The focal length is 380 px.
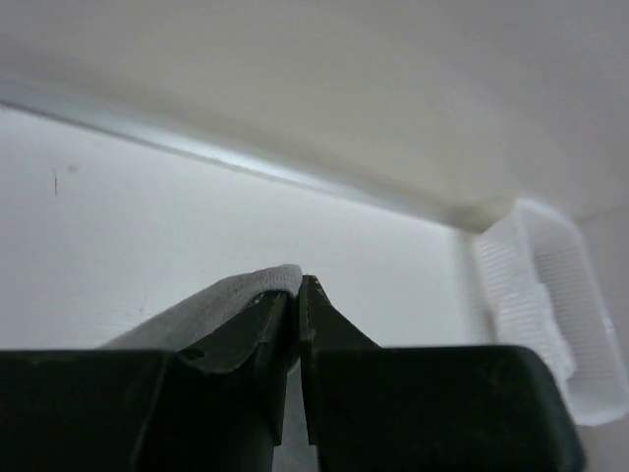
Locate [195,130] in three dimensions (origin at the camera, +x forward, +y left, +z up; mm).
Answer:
(427, 126, 124)

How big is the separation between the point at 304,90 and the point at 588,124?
0.340 m

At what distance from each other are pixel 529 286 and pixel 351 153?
35.4 centimetres

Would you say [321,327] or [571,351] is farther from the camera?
[571,351]

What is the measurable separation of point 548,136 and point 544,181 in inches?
5.38

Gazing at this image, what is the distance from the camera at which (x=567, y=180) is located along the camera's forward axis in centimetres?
58.0

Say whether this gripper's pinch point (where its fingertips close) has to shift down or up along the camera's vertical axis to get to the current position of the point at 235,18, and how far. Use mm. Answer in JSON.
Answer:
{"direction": "up", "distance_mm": 193}

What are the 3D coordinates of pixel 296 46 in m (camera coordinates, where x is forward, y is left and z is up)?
(0.330, 0.010, 0.169)

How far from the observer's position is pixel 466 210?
671mm

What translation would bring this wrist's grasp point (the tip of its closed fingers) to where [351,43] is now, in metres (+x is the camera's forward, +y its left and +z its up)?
(0.179, -0.043, 0.187)

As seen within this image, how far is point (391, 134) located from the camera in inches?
17.93

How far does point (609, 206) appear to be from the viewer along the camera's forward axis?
0.686 meters

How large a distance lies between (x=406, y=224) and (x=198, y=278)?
0.343m

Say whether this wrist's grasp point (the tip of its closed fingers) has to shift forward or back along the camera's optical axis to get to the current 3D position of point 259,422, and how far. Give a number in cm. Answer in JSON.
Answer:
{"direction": "back", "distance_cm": 9.2}

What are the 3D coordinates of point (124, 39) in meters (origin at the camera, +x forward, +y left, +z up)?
(0.318, 0.154, 0.169)

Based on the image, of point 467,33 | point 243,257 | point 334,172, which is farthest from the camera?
point 334,172

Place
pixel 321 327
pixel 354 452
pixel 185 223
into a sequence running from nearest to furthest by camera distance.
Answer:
pixel 354 452 < pixel 321 327 < pixel 185 223

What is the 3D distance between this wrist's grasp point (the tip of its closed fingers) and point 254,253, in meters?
0.280

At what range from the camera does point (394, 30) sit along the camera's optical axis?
317 millimetres

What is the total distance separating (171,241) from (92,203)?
7.7 cm

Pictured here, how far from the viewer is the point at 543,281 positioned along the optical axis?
0.771m

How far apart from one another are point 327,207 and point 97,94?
0.944 ft

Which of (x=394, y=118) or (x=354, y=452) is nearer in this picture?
(x=354, y=452)

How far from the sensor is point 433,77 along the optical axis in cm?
36.8

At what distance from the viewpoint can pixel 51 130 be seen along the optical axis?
344mm

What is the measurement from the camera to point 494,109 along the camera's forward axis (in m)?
0.417

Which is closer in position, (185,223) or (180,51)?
(180,51)
